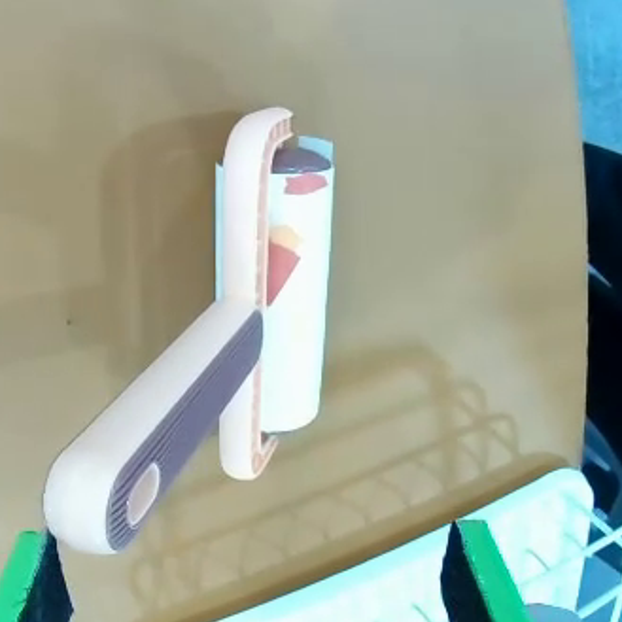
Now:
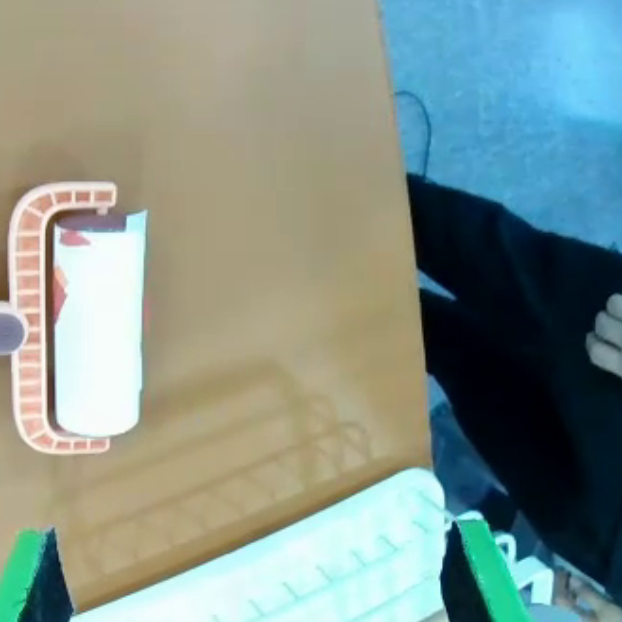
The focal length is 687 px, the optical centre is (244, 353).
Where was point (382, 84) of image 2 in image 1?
[557, 3]
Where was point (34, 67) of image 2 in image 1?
out of view
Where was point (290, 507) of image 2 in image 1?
[424, 513]
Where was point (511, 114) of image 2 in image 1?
[621, 65]
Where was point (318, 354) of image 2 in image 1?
[473, 333]
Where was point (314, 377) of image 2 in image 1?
[467, 360]
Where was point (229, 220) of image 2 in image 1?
[376, 162]
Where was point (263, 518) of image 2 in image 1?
[393, 526]
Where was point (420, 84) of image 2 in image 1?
hidden
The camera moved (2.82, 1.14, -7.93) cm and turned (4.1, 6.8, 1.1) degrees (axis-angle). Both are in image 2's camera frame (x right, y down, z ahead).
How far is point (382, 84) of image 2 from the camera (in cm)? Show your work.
Match in image 1: (557, 3)
Lens distortion: too large to triangulate
Estimated depth ≈ 36.8 cm
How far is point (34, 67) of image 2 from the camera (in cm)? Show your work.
Match in image 1: out of view, so can't triangulate
Estimated depth ≈ 29.5 cm
